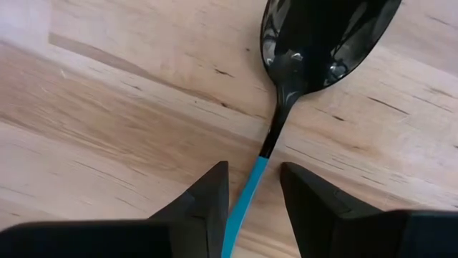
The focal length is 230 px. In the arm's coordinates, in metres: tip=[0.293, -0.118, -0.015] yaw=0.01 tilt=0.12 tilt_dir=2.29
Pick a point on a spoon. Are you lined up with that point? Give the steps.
Spoon: pixel (314, 43)
Spot straight below the gripper: (254, 169)
Error right in the picture ≈ 0.021 m
Error up in the picture ≈ 0.055 m
Picture right, in the arm's axes = (cos(yaw), sin(yaw)) = (cos(0.01), sin(0.01)) = (1.000, 0.010)
Picture up, in the arm's axes = (-sin(yaw), cos(yaw)) = (-0.010, 1.000)
Move = error right * picture right + error up * picture up = 0.021 * (1.000, 0.010) + 0.055 * (-0.010, 1.000) = (0.020, 0.055) m
Goal = tip + move = (0.293, -0.118) + (0.020, 0.055) = (0.313, -0.063) m
Length of the move = sqrt(0.020^2 + 0.055^2) = 0.059 m
Lined up (within 0.02 m)? 0.059 >= 0.02, so no
